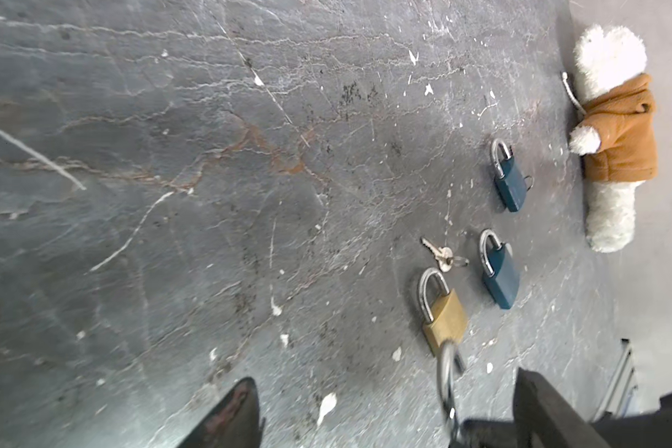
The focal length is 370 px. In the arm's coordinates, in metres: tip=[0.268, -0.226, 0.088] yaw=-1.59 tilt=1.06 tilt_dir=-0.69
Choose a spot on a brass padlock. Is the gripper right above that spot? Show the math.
Brass padlock: pixel (442, 315)
Where the gripper would land: (240, 373)
Offset right in the picture ≈ 0.126 m
Offset up in the picture ≈ 0.017 m
Picture right, in the arm's axes = (cos(yaw), sin(yaw)) = (cos(-1.59), sin(-1.59)) = (-0.019, -1.000)
Picture up, in the arm's axes = (-sin(yaw), cos(yaw)) = (1.000, -0.019)
Move = offset right × picture right + offset up × picture up = 0.126 × (-0.019, -1.000) + 0.017 × (1.000, -0.019) = (0.015, -0.126) m
Target = tip + move = (0.268, -0.226) + (0.015, -0.126) = (0.283, -0.352) m
Distance to move = √(0.015² + (-0.126)²) = 0.127 m
Lined up (within 0.02 m)? 0.127 ≥ 0.02, so no
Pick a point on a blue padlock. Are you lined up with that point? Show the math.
Blue padlock: pixel (499, 272)
Where the gripper would land: (240, 373)
Offset right in the picture ≈ 0.200 m
Offset up in the picture ≈ 0.046 m
Picture right, in the arm's axes = (cos(yaw), sin(yaw)) = (cos(-1.59), sin(-1.59)) = (-0.019, -1.000)
Picture up, in the arm's axes = (-sin(yaw), cos(yaw)) = (1.000, -0.019)
Move = offset right × picture right + offset up × picture up = 0.200 × (-0.019, -1.000) + 0.046 × (1.000, -0.019) = (0.042, -0.201) m
Target = tip + move = (0.268, -0.226) + (0.042, -0.201) = (0.310, -0.427) m
Distance to move = √(0.042² + (-0.201)²) = 0.205 m
Lined up (within 0.02 m)? 0.205 ≥ 0.02, so no
